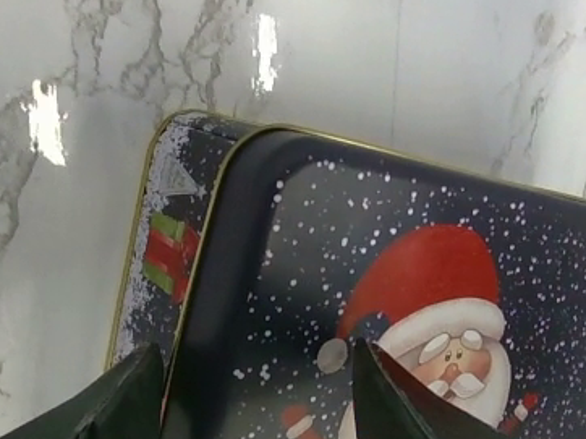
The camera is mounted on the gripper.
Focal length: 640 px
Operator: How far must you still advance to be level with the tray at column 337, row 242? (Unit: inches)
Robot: 0.5
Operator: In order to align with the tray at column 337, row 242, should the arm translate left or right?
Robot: right
